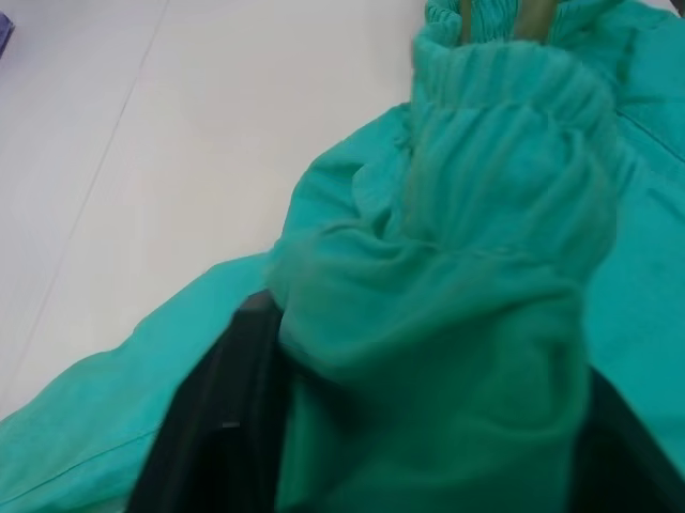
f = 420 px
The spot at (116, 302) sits 9.6 inches from the camera.
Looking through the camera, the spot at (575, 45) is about 7.3 inches away.
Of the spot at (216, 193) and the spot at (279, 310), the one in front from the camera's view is the spot at (279, 310).
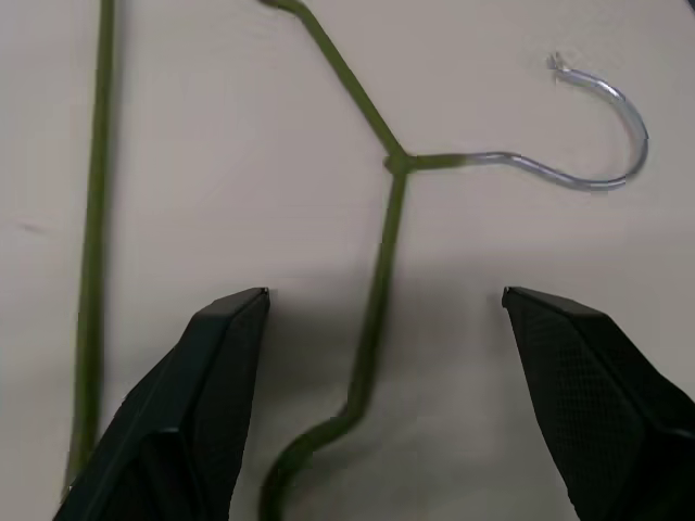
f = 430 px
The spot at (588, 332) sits 2.8 inches from the camera.
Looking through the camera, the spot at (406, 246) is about 4.6 inches away.
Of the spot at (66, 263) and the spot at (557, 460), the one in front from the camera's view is the spot at (557, 460).
